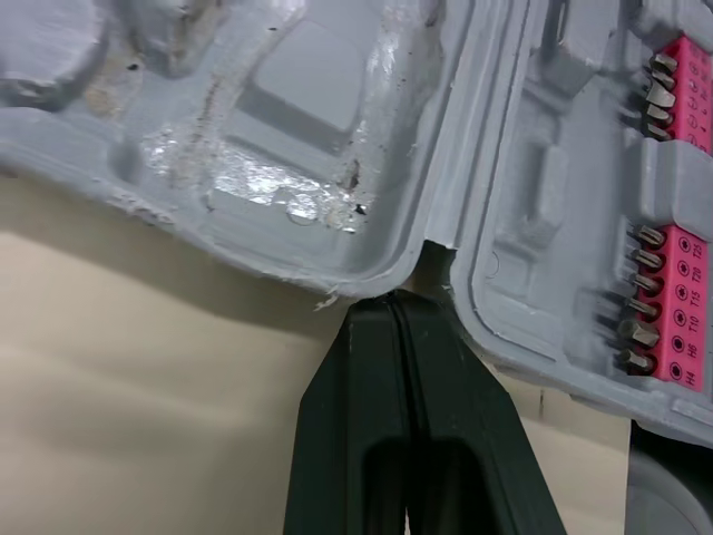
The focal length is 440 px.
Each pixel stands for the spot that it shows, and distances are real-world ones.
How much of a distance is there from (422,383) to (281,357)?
4.7cm

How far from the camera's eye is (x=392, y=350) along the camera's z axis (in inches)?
2.78

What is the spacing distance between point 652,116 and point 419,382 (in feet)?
0.457

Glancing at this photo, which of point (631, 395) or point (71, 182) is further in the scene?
point (631, 395)

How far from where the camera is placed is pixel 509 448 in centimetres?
5.9

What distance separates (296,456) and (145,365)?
50 millimetres

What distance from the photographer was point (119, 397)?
90 mm

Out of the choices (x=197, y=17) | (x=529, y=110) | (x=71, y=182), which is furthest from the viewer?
(x=529, y=110)

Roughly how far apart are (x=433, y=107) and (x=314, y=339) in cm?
6.6

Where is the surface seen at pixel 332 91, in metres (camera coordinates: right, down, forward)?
(-0.005, -0.046, 0.112)

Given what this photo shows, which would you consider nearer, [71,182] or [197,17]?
[71,182]

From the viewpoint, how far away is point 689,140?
13.8 centimetres

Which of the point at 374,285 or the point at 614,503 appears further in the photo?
the point at 614,503

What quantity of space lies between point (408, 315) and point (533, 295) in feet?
0.177

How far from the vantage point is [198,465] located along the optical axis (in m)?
0.092

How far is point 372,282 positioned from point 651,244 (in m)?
0.095

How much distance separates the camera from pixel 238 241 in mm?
89

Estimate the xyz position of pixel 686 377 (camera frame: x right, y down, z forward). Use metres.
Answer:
(0.089, 0.028, 0.112)

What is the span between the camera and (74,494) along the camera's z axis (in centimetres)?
8.5

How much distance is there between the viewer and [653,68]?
0.151 m

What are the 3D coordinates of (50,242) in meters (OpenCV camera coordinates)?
(-0.063, -0.006, 0.092)

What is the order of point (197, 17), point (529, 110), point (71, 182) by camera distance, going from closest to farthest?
point (71, 182) < point (197, 17) < point (529, 110)

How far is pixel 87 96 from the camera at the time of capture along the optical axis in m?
0.091
